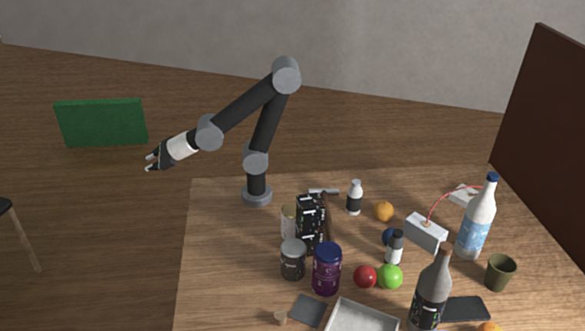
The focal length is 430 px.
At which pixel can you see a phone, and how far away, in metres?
(465, 309), 1.166 metres

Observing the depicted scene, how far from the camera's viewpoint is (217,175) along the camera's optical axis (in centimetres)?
286.5

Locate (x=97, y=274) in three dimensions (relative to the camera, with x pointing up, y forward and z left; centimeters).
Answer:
(-55.5, 216.5, 99.0)

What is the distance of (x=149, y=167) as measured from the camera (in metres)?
1.39

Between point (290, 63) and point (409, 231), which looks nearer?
point (290, 63)

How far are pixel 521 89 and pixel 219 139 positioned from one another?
108.0 centimetres

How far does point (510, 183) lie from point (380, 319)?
83.3cm

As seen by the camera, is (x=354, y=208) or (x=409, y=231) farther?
(x=354, y=208)

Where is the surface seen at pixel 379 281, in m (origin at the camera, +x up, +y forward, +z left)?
(-0.327, 1.206, -0.246)

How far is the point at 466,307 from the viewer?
46.14 inches

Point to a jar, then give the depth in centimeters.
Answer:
[327,269], 112.6 centimeters

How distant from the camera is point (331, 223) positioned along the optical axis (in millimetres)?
1412

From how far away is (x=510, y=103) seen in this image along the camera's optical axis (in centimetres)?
159.2

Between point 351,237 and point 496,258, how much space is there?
16.76 inches

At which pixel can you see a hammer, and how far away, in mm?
(327, 211), 1452 mm

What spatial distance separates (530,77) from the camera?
1468 millimetres

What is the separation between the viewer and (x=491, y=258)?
1223mm

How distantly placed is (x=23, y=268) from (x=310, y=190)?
164.4cm

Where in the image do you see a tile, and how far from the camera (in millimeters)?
(308, 310), 1159 millimeters

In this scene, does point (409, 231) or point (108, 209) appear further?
point (108, 209)

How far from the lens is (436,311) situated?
1.03 metres
